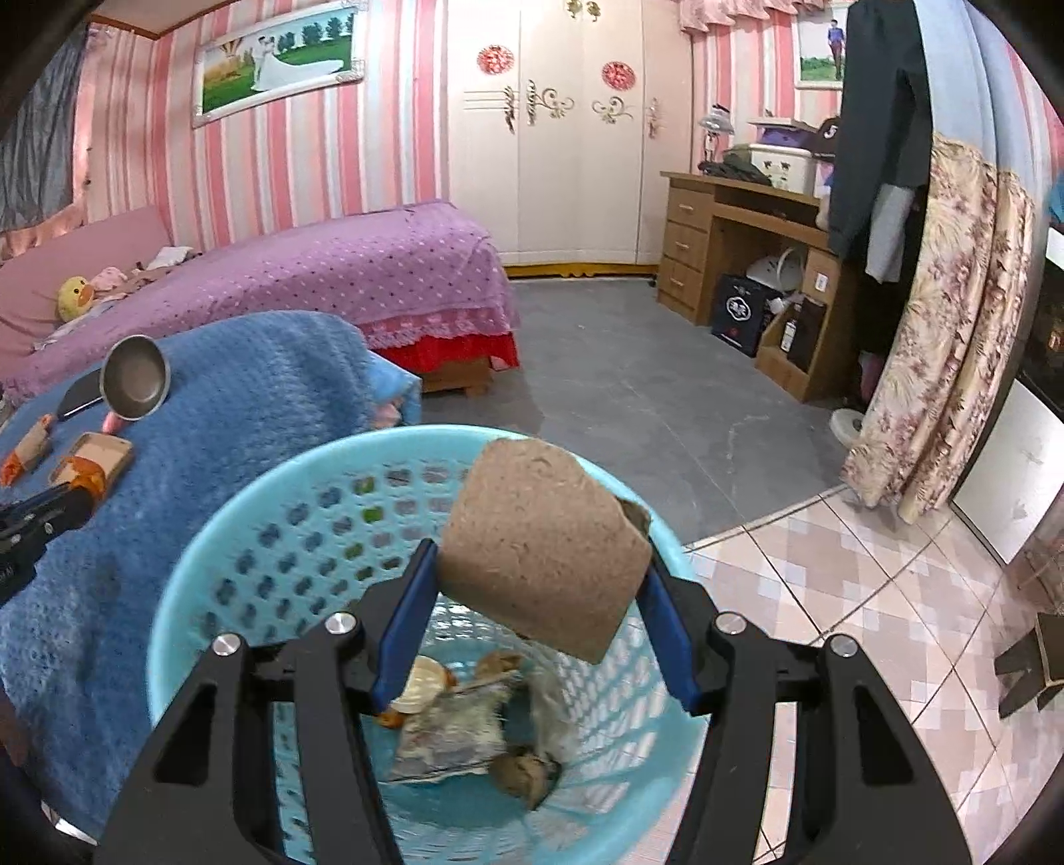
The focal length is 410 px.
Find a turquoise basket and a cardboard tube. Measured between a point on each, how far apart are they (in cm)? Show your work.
Turquoise basket: pixel (220, 552), depth: about 16.5 cm
Cardboard tube: pixel (546, 545), depth: about 9.7 cm
Difference across the image: about 17.3 cm
Depth difference = 16.5 - 9.7 = 6.8 cm
Distance = sqrt(difference across the image^2 + depth difference^2) = sqrt(17.3^2 + 6.8^2) = 18.6 cm
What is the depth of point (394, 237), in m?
0.960
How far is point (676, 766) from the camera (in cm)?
9.2
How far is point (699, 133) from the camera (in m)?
2.029
